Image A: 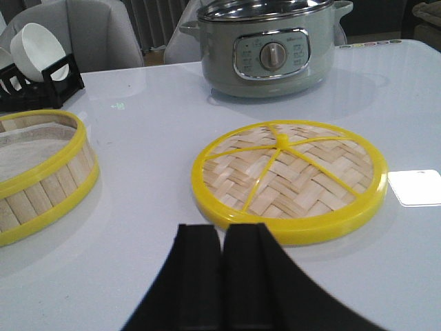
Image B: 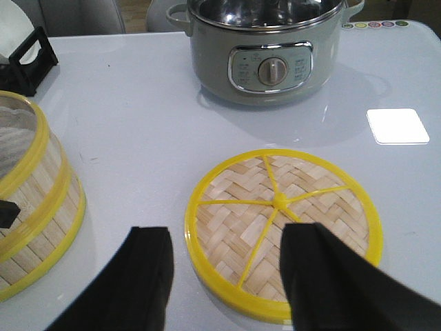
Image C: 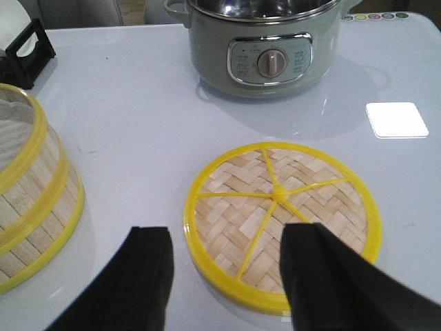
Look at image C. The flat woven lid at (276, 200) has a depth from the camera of 37.0 cm.
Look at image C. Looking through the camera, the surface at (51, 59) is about 68.5 cm away.
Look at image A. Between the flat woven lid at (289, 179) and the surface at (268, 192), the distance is 2.6 cm.
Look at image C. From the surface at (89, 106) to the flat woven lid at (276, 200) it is 37.0 cm.
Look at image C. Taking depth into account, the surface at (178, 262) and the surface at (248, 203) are 10.0 cm apart.
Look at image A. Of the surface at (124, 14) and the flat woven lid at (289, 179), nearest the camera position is the flat woven lid at (289, 179).
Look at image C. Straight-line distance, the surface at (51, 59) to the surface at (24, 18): 8.5 cm.
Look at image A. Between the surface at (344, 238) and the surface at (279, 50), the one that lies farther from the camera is the surface at (279, 50).
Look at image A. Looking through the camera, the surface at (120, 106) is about 65.7 cm away.
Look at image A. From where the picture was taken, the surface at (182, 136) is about 52.4 cm away.
